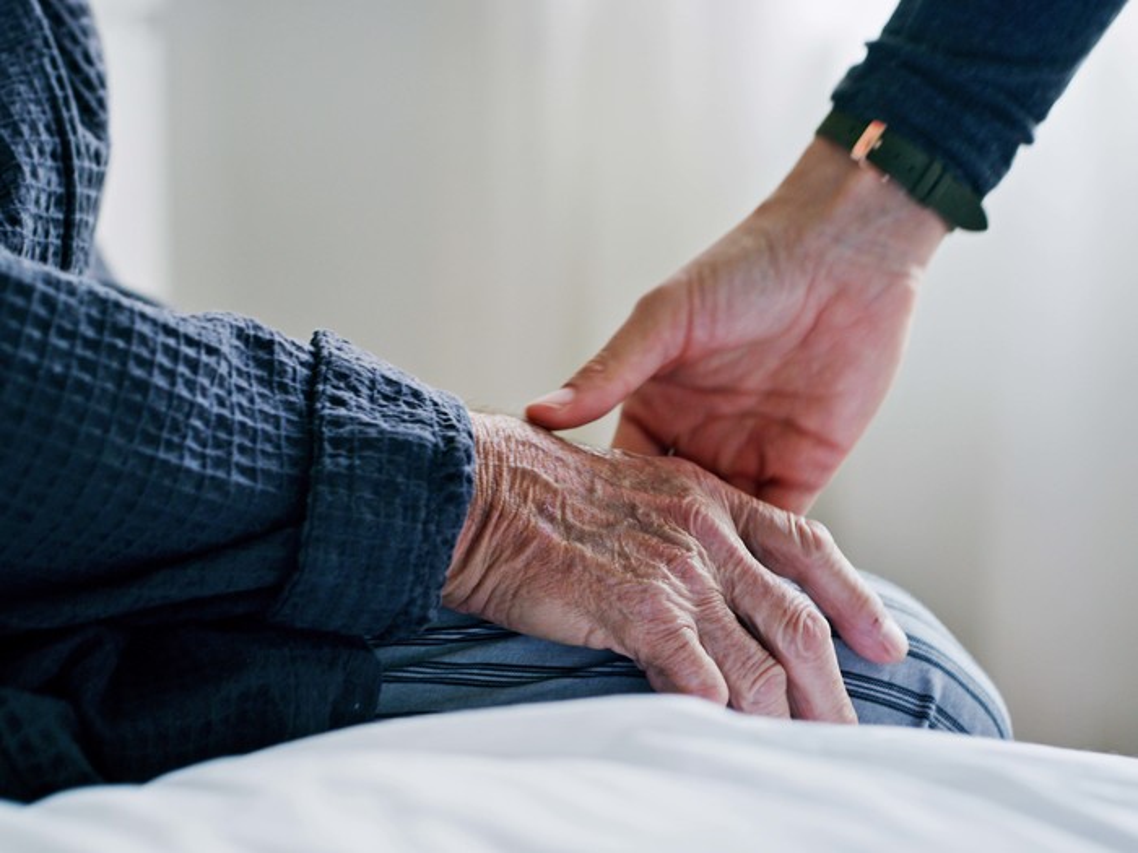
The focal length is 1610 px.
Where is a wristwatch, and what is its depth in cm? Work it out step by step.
Position in the image: (907, 168)
Edge pixels: (826, 116), (987, 223)
Size in the image = √((987 − 826)² + (223 − 116)²) = 193 px
True size ≈ 6.5 cm
Depth = focal length × true size ÷ size in the image = 1610 × 6.5 ÷ 193 = 54.2 cm
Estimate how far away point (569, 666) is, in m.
0.43
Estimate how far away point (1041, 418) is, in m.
0.72
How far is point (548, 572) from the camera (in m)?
0.43
